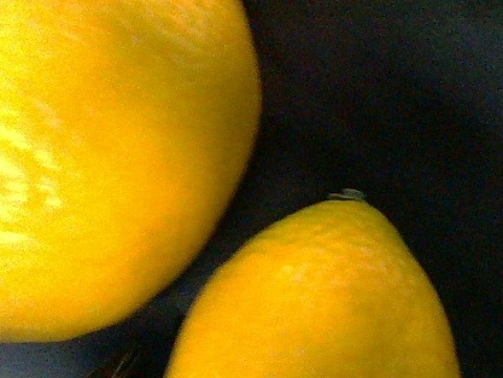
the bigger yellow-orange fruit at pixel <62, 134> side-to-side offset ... left 0.042 meters
